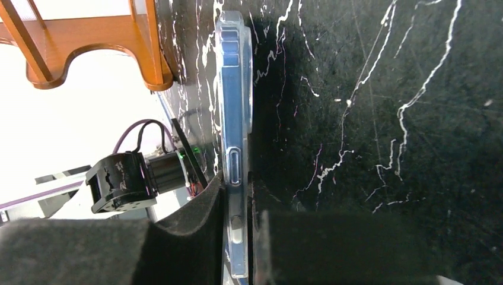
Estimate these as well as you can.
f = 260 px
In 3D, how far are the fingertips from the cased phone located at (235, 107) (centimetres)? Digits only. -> 6
